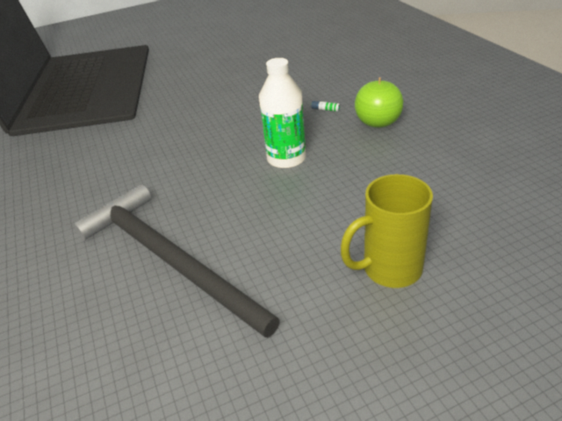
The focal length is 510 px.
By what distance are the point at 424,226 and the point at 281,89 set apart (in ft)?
0.99

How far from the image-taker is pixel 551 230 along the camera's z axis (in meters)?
0.63

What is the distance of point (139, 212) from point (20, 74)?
1.718 feet

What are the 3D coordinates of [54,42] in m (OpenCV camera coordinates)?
(-0.582, -0.433, 1.313)

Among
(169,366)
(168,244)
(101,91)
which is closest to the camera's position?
(169,366)

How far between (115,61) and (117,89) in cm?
14.7

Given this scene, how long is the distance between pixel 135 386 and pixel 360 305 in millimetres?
253

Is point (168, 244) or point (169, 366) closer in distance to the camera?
point (169, 366)

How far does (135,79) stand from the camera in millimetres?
1064

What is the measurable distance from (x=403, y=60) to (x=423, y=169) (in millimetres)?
385

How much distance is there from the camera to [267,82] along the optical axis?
72.5 cm

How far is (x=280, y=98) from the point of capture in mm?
719

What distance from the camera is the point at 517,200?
68.3 cm

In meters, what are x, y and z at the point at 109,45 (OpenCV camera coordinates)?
(-0.426, -0.411, 1.264)

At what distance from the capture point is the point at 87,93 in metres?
1.03

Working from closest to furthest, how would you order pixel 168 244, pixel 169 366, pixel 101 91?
pixel 169 366
pixel 168 244
pixel 101 91

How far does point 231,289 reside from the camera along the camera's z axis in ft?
1.88

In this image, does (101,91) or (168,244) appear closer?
(168,244)

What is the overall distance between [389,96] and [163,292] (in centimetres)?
46.3

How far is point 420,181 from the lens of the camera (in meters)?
0.55

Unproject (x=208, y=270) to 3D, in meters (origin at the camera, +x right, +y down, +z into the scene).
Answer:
(-0.085, 0.071, 0.601)

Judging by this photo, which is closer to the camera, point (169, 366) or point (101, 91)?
point (169, 366)

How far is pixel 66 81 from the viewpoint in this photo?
1089 millimetres
